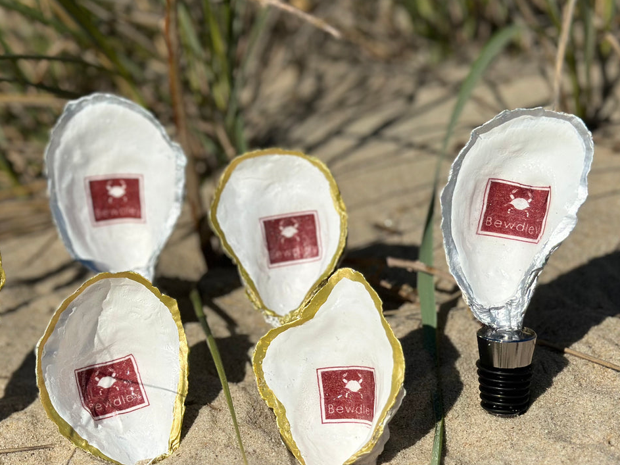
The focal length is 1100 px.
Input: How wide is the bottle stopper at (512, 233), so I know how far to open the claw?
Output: 1.9 inches
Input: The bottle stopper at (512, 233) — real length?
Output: 4.9 inches
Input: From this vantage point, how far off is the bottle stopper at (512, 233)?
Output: 17.8 inches
